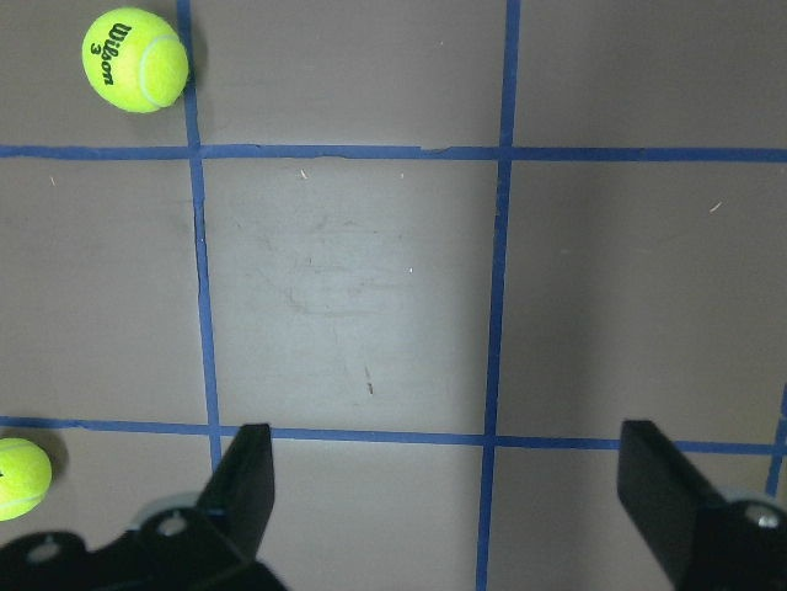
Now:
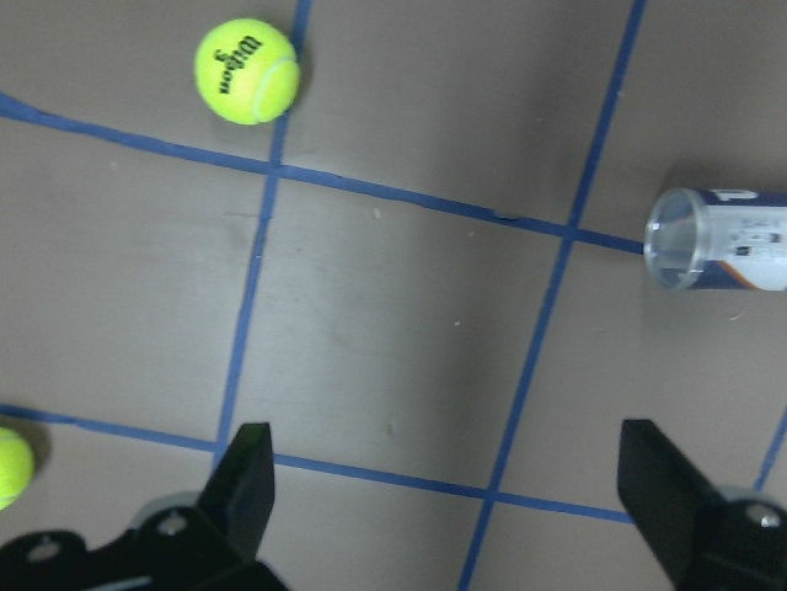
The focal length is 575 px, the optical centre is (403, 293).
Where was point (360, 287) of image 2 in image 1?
[305, 251]
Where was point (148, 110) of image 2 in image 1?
[68, 121]
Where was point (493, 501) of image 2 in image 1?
[494, 446]
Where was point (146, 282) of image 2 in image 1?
[109, 284]
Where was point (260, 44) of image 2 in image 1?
[129, 29]
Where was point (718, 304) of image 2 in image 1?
[692, 196]
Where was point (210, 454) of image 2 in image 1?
[207, 438]
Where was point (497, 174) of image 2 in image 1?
[414, 107]
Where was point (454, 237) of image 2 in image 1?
[386, 181]
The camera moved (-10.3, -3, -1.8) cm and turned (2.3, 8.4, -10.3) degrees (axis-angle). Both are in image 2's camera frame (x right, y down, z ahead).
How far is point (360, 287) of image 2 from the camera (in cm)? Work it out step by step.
Same point in image 1: (305, 251)
Lens distortion: small
Without the rotation = (305, 251) rotated by (-2.3, -8.4, 10.3) degrees = (224, 248)
Shift in x = 224 − 360 = -136 px
Pixels from centre = 224 − 403 = -179 px
Depth = (focal length × move right − pixels from centre × move ahead) ÷ shift = (575 × (-10.3) − (-179) × (-1.8)) ÷ (-136) = (-5922.5 − 322.2) ÷ (-136) = -6244.7 ÷ (-136) = 45.9 cm
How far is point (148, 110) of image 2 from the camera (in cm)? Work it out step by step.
Same point in image 1: (68, 121)
Lens distortion: small
Without the rotation = (68, 121) rotated by (-2.3, -8.4, 10.3) degrees = (-11, 60)
Shift in x = -11 − 148 = -159 px
Pixels from centre = -11 − 403 = -414 px
Depth = (focal length × move right − pixels from centre × move ahead) ÷ shift = (575 × (-10.3) − (-414) × (-1.8)) ÷ (-159) = (-5922.5 − 745.2) ÷ (-159) = -6667.7 ÷ (-159) = 41.9 cm
